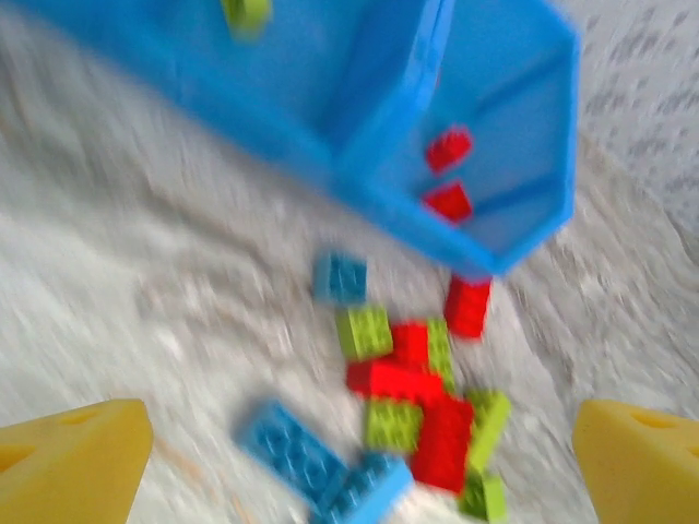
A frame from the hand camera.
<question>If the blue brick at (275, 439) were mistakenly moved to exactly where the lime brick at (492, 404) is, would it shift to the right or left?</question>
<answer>Right.</answer>
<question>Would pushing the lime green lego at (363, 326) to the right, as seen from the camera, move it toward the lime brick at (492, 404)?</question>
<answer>Yes.</answer>
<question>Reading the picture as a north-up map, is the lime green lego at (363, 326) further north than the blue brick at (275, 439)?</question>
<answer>Yes.</answer>
